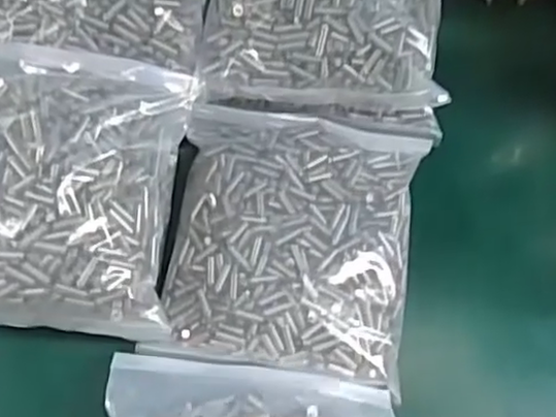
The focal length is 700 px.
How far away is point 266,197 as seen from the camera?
0.512 metres

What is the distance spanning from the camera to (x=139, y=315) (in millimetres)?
443

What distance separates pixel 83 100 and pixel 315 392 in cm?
25.5

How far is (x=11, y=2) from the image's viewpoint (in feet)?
1.636

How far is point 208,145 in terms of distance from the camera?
54.0 centimetres

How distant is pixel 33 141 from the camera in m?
0.462

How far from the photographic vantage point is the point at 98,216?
0.445m

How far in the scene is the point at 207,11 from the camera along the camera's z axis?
527mm

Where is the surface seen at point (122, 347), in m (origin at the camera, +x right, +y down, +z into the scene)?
(-0.113, 0.101, 0.493)

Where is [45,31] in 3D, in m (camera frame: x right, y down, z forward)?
(-0.166, -0.124, 0.499)

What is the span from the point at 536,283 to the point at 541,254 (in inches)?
0.97

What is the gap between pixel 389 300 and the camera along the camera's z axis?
50.4 centimetres

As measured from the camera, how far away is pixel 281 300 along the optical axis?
483mm

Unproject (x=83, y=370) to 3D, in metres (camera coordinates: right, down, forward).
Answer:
(-0.142, 0.118, 0.494)

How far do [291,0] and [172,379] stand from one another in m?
0.276
